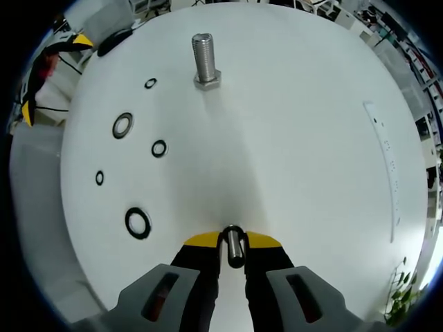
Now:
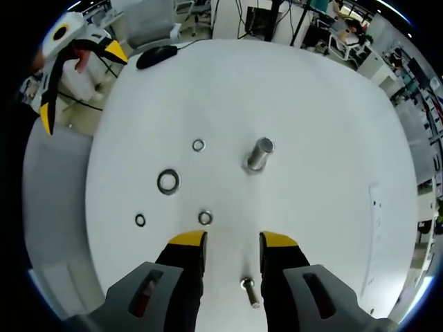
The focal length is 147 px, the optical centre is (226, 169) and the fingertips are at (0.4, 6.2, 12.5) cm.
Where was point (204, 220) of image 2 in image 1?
[159, 150]
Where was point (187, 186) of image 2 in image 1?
[140, 122]
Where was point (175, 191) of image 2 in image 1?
[128, 130]
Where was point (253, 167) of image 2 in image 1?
[205, 78]
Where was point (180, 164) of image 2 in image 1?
[133, 105]
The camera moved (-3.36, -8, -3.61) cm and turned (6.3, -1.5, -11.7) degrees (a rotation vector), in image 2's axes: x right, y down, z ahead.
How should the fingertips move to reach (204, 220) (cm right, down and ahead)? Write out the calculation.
Match in image 1: (159, 150)
Lens distortion: small
Corrected for the turn = (159, 150) rotated by (-6.3, 1.5, 11.7) degrees = (168, 154)
Disparity in y = 154 - 220 = -66 px
Pixels from centre = 154 - 169 = -15 px
Depth = (focal length * move down - pixels from centre * move ahead) / disparity = (147 * (-8) - (-15) * (-3.61)) / (-66) = (-1176 - 54.15) / (-66) = -1230.15 / (-66) = 18.6 cm
Right of the camera ≈ -2.9 cm
Down from the camera ≈ 6.8 cm
From the fingertips = (right, down, depth) - fingertips = (-2.9, 6.8, 18.6) - (0.4, 6.2, 12.5) = (-3.3, 0.6, 6.1) cm
Would closing now pinch that exact spot? no
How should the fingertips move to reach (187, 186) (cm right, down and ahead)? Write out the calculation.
Match in image 1: (140, 122)
Lens distortion: too large to triangulate
Depth ≈ 18.9 cm
Right of the camera = (x - centre x) * depth / focal length = (187 - 226) * 18.9 / 147 = -5.0 cm
Down from the camera = (y - centre y) * depth / focal length = (186 - 169) * 18.9 / 147 = 2.2 cm
From the fingertips = (right, down, depth) - fingertips = (-5.0, 2.2, 18.9) - (0.4, 6.2, 12.5) = (-5.4, -4.0, 6.4) cm
Would closing now pinch that exact spot? no
